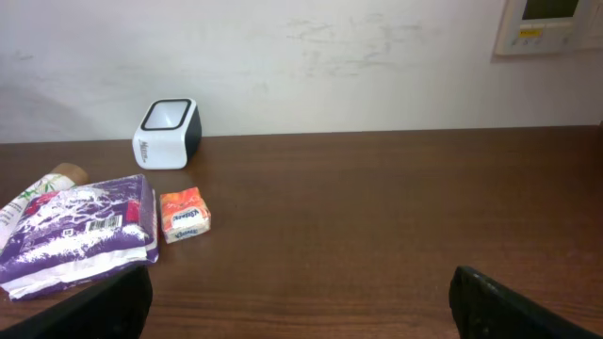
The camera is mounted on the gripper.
how far in front of the tool tip is the orange pack at (185, 212), along the approach
[cm]
approximately 24.1 cm
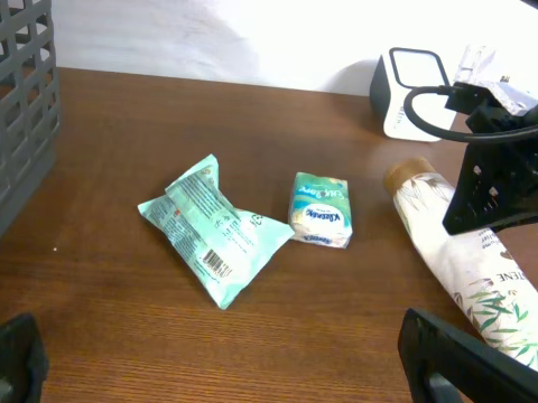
how far in front of the tool tip is the gold cap at (417, 166), along the approach
[cm]
approximately 24.5 cm
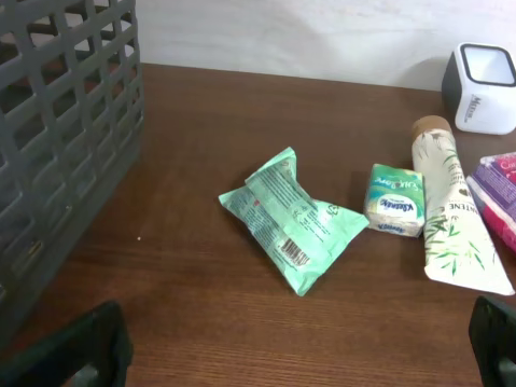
how far in front of the tool tip is the mint-green packet at (303, 229), along the approach
[cm]
approximately 16.3 cm
